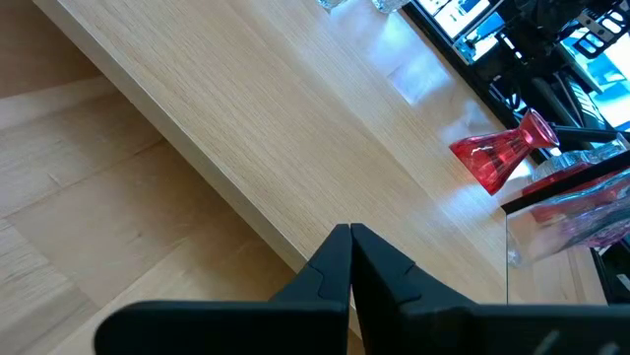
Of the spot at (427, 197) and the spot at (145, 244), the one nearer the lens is the spot at (145, 244).
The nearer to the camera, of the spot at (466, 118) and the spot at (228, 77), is the spot at (228, 77).
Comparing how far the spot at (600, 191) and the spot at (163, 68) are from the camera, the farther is the spot at (600, 191).
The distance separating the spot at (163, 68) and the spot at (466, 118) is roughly 48.5 cm.
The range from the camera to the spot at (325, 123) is 18.7 cm.
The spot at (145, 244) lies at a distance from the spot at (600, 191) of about 30.6 cm.
